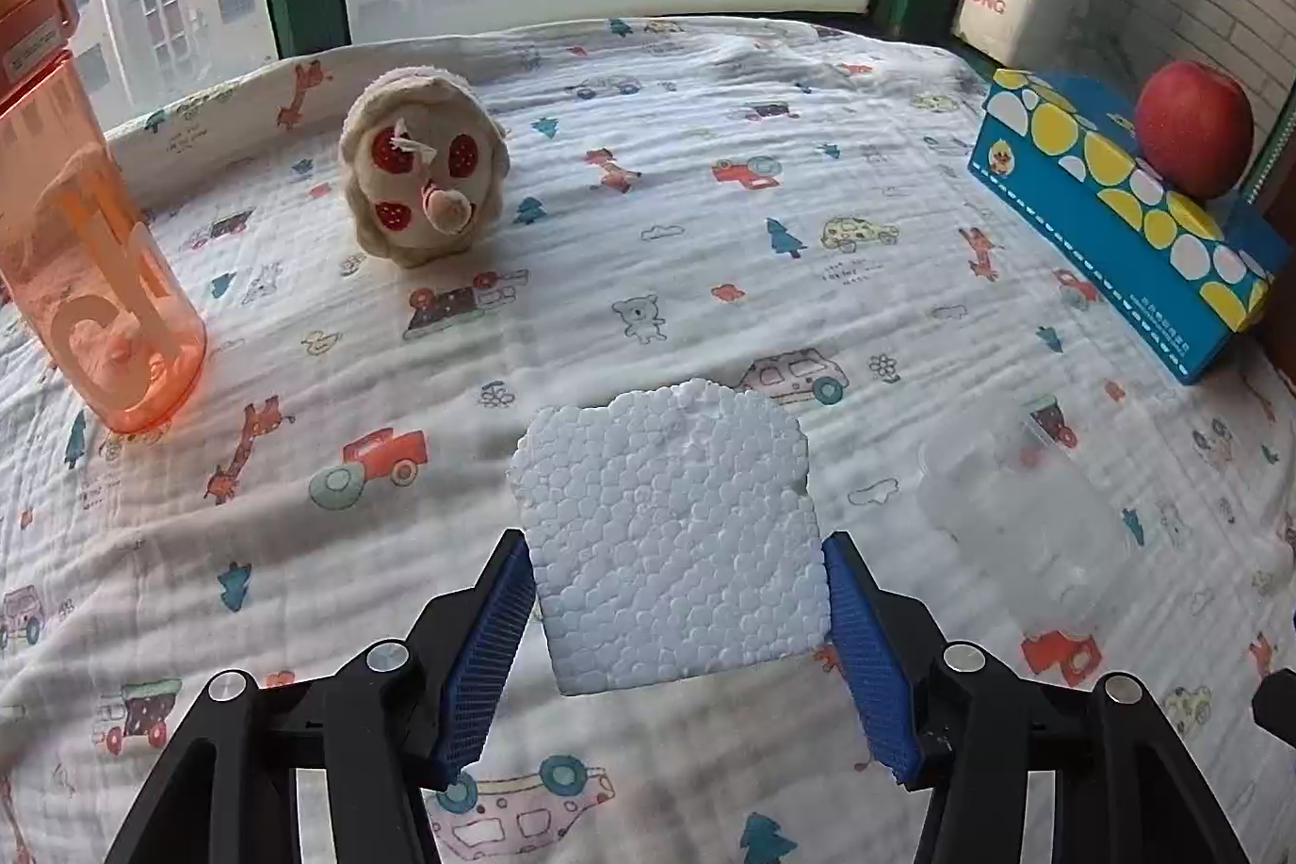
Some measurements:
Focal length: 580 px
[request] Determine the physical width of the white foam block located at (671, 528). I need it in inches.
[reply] About 2.3 inches.
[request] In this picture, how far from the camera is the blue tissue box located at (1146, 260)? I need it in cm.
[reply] About 24.7 centimeters.
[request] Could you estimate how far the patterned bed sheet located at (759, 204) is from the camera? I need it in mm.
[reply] About 298 millimeters.
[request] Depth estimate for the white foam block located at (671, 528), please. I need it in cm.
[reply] About 11.2 centimeters.
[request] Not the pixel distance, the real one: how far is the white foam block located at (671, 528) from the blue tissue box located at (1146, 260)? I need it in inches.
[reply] About 12.6 inches.
